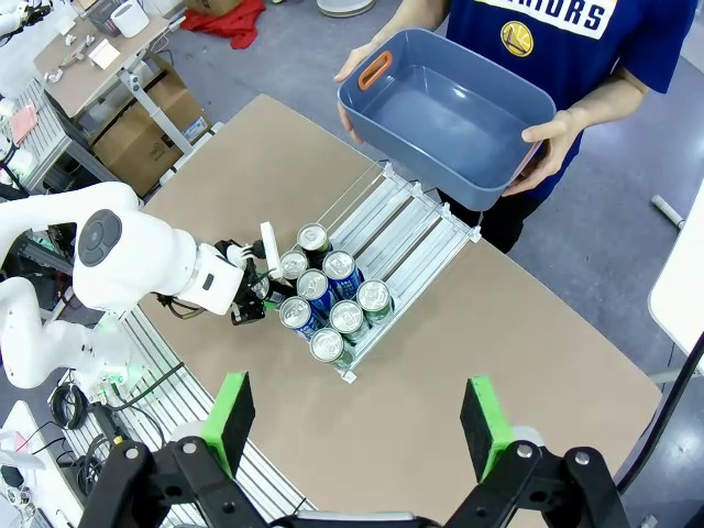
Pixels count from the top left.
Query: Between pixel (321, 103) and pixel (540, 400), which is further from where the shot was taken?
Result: pixel (321, 103)
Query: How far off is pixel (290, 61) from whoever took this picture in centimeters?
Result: 216
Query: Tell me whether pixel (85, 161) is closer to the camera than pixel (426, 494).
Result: no
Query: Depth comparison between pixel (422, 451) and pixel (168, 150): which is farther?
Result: pixel (168, 150)
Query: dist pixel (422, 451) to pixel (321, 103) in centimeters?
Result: 187
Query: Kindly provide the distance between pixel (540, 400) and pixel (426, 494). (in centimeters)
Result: 27
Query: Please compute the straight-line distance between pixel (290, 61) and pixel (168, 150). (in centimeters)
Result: 91
